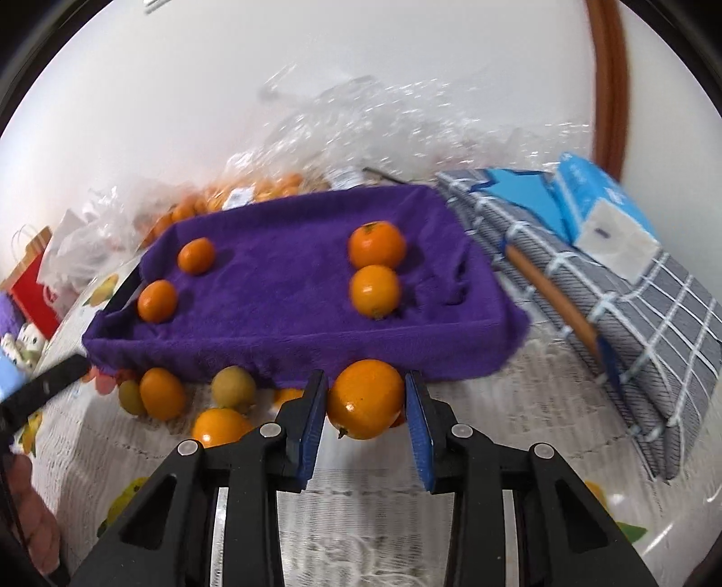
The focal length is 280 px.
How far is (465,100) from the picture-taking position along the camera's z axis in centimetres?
33.3

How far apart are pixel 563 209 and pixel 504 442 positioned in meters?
0.25

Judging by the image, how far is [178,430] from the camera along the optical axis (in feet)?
0.44

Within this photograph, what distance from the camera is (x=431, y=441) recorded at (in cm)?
7.3

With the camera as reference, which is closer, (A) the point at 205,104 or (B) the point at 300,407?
(B) the point at 300,407

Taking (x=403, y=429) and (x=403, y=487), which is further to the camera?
(x=403, y=429)

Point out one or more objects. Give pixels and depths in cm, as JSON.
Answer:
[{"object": "purple towel tray", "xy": [293, 352], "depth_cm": 13.6}]

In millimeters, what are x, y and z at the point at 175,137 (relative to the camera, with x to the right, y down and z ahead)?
(-356, -318, 352)

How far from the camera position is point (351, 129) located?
343mm

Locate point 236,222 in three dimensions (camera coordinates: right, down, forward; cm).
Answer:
(-15.3, -9.9, 29.0)

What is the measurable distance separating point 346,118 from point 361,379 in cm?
38.6

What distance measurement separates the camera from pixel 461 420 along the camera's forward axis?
132mm

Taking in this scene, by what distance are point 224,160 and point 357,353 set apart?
45.6 centimetres

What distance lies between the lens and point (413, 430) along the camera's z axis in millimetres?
92

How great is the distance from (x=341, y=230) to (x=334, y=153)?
158mm

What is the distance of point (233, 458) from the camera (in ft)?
0.20

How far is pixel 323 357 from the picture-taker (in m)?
0.14
